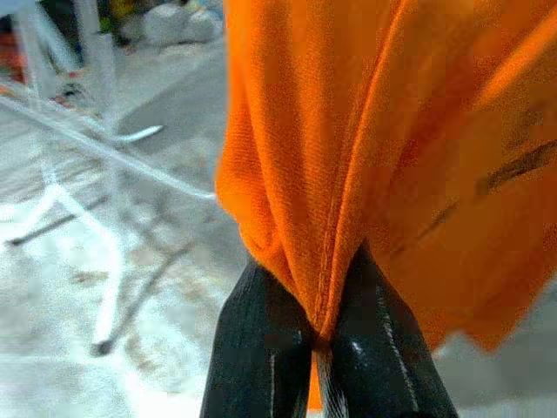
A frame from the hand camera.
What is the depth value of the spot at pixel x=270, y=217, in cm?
The camera is 7 cm from the spot at pixel x=270, y=217.
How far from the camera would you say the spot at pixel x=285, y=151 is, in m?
The depth is 0.06 m.
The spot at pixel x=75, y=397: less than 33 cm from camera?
No.
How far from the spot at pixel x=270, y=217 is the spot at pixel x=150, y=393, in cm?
Somewhere around 81 cm.
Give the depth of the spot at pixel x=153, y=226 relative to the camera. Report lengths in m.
Roughly 0.98 m from the viewpoint.
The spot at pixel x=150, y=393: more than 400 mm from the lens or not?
Yes.
